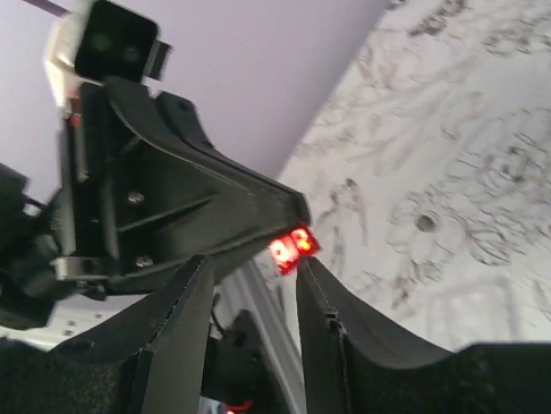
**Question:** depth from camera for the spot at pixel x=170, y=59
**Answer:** 625 millimetres

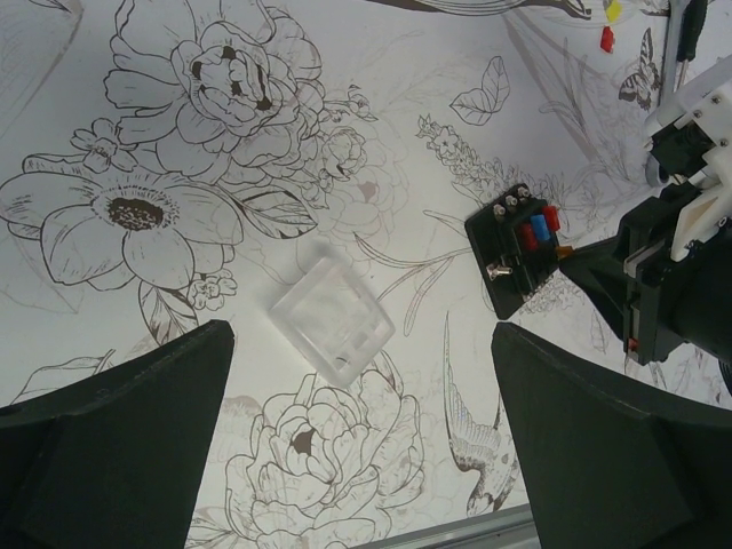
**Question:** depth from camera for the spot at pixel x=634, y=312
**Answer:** 248 millimetres

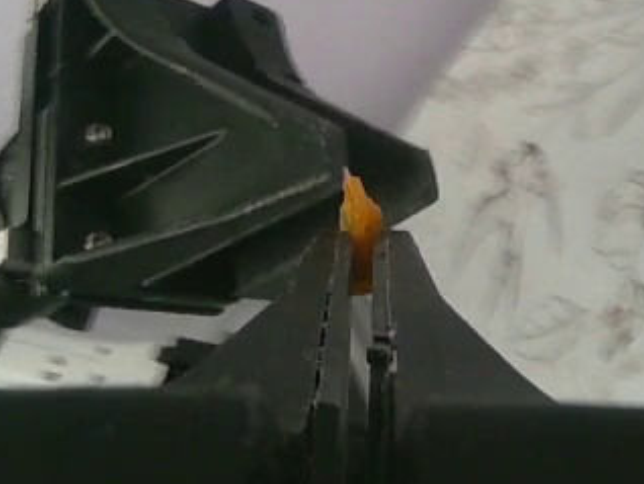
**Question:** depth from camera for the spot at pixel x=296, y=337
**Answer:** 94 millimetres

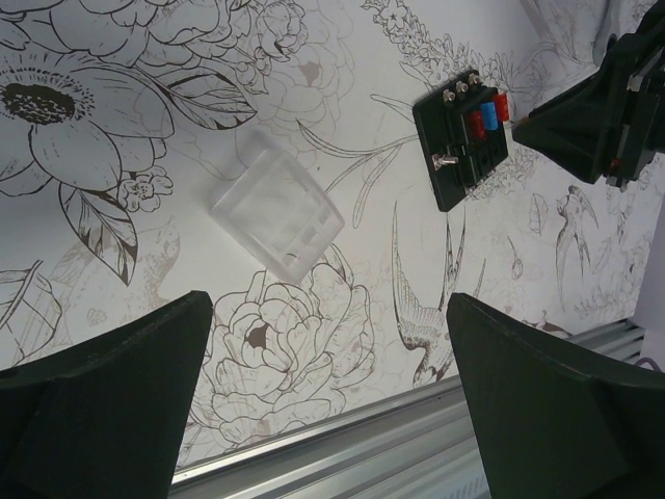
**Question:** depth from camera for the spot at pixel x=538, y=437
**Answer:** 84 millimetres

